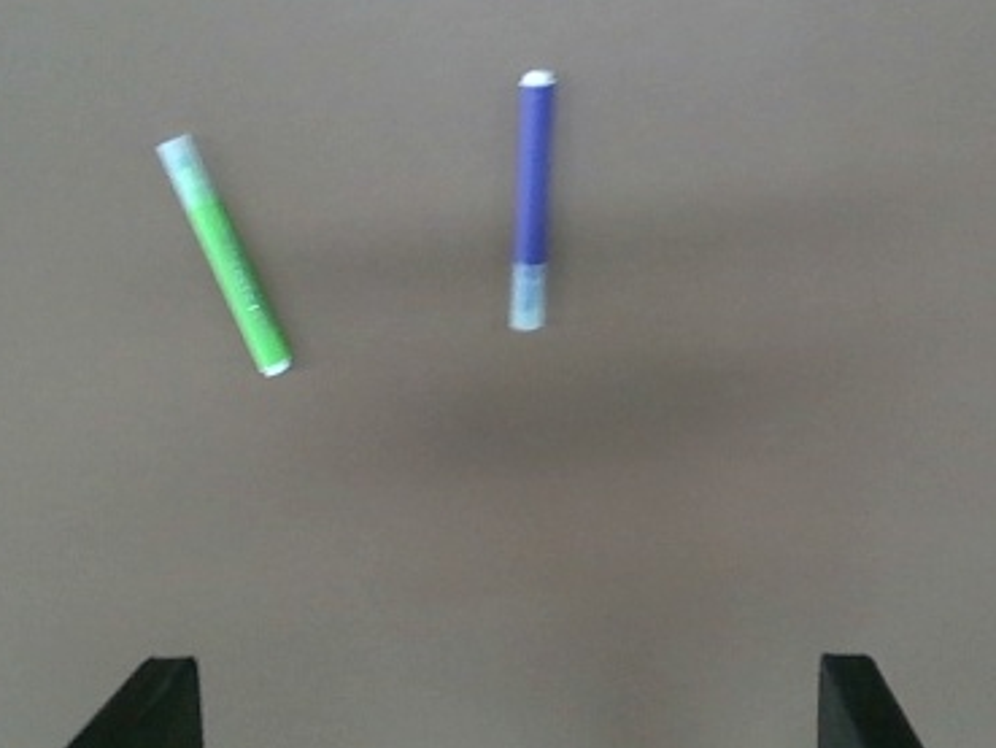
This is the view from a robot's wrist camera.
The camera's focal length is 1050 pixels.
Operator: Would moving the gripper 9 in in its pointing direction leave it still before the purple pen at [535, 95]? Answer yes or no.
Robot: Yes.
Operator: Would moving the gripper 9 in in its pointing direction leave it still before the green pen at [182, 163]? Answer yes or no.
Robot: Yes.
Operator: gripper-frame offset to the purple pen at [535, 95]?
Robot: Move 1.1 cm left, 12.3 cm up and 36.2 cm forward.
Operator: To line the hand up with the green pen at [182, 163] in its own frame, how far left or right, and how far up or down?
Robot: To center the green pen at [182, 163] on the tool axis, the gripper moves 18.7 cm left and 9.1 cm up.
